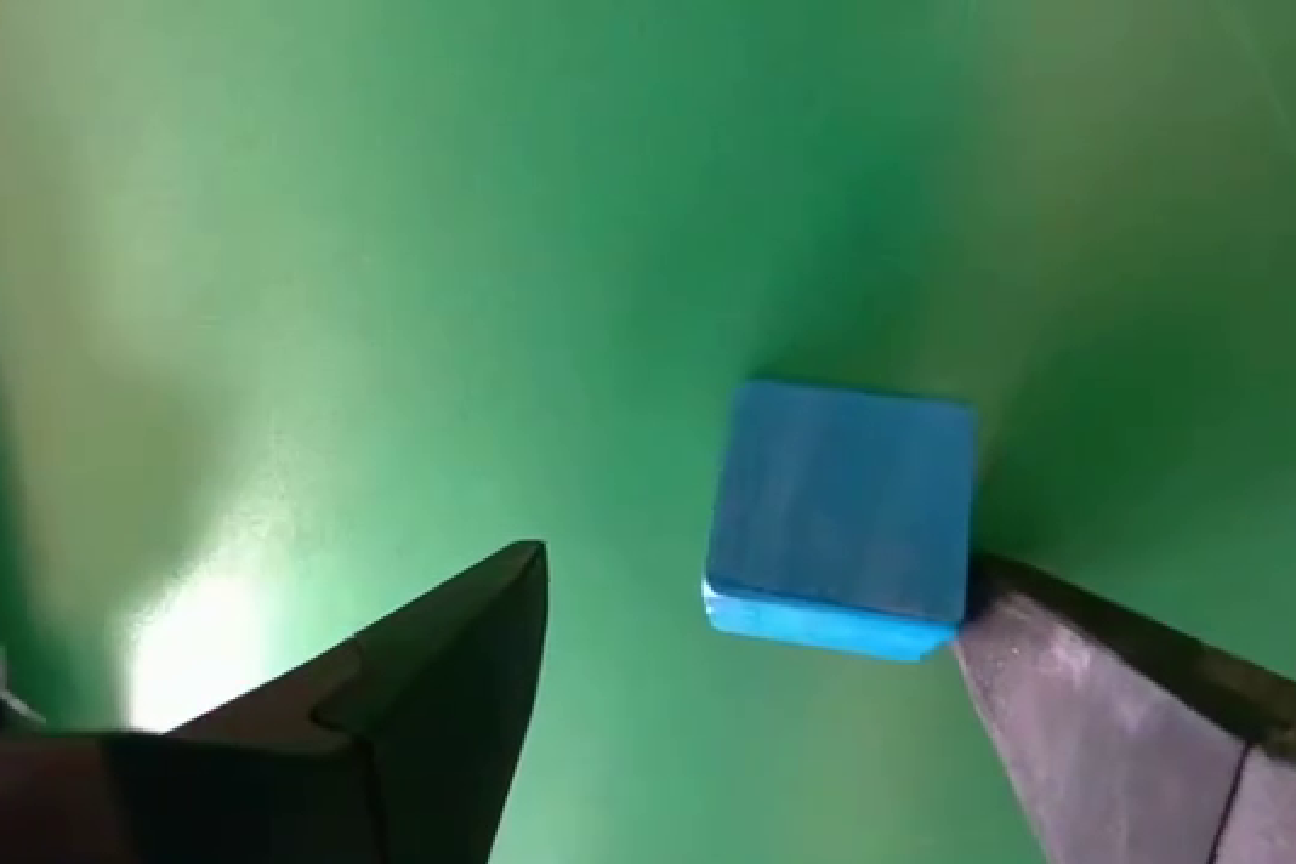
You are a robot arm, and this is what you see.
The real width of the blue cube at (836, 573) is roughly 2.8 cm.
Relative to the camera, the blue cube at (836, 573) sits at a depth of 8.6 cm.
